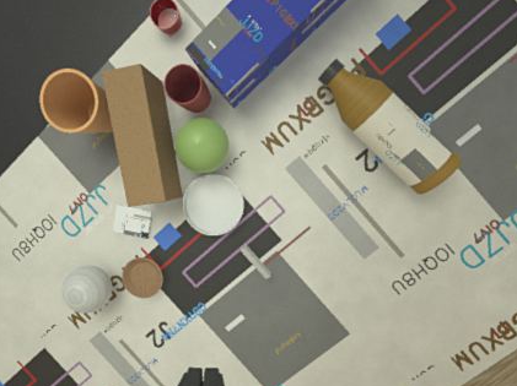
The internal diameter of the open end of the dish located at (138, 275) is 5.5 cm.
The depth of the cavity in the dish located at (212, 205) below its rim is 1.3 cm.
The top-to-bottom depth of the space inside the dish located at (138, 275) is 0.8 cm.
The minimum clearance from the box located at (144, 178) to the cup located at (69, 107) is 0.6 cm.
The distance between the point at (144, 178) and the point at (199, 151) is 7.0 cm.
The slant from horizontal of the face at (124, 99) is 0°.
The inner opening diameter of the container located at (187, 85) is 4.0 cm.
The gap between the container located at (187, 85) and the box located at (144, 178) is 2.0 cm.
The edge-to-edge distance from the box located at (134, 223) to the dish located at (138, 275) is 2.7 cm.
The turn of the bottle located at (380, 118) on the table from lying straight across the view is 44°.
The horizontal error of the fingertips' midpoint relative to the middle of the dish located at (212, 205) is 6.3 cm.
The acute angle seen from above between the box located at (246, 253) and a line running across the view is 49°.
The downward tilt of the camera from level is 86°.
